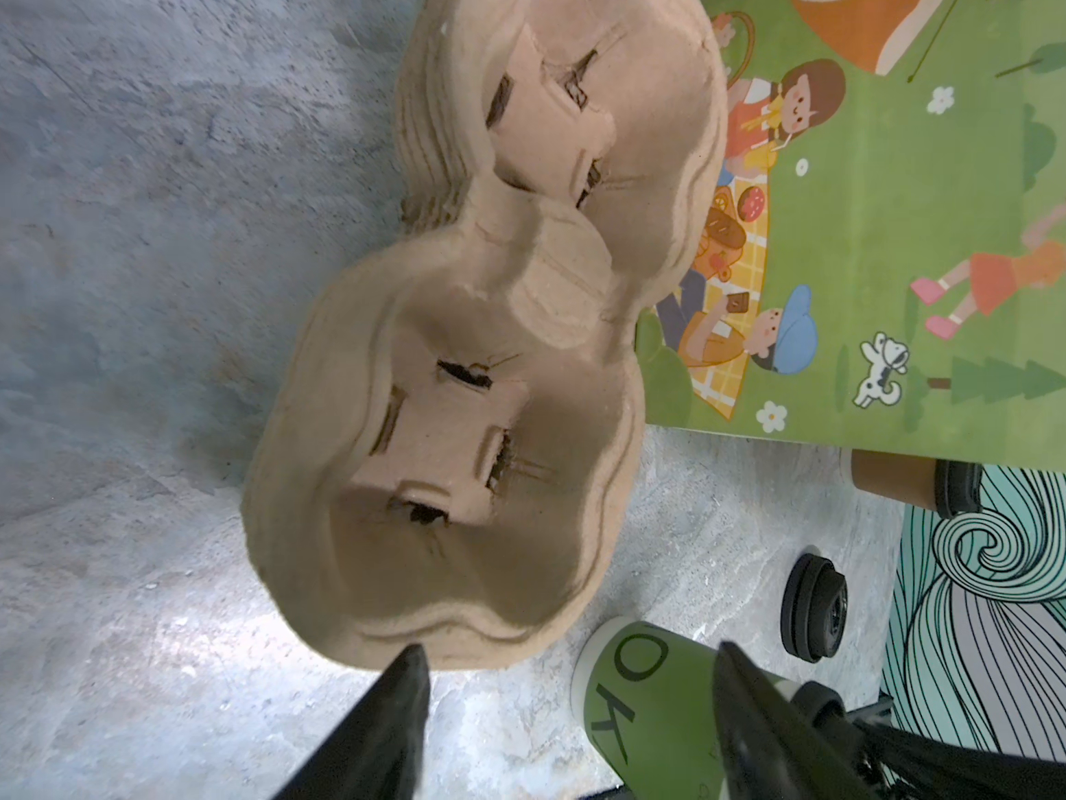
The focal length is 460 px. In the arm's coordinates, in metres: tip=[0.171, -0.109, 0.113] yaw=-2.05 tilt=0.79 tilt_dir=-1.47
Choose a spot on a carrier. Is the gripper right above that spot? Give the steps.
Carrier: pixel (436, 440)
Spot straight below the gripper: (462, 589)
Gap right in the image ≈ 0.009 m, ignoring height (the point only appears left of the landing spot because of the viewpoint)
Gap up in the image ≈ 0.034 m
Image right, in the arm's axes = (cos(yaw), sin(yaw)) = (cos(-2.05), sin(-2.05)) = (-0.461, -0.887)
Image up, in the arm's axes = (-sin(yaw), cos(yaw)) = (0.887, -0.461)
Move = gap right * image right + gap up * image up = 0.009 * (-0.461, -0.887) + 0.034 * (0.887, -0.461) = (0.026, -0.024) m
New position = tip + move = (0.171, -0.109) + (0.026, -0.024) = (0.197, -0.133) m
Length of the move = sqrt(0.026^2 + (-0.024)^2) = 0.035 m
Lined up (within 0.02 m)? 0.035 >= 0.02, so no
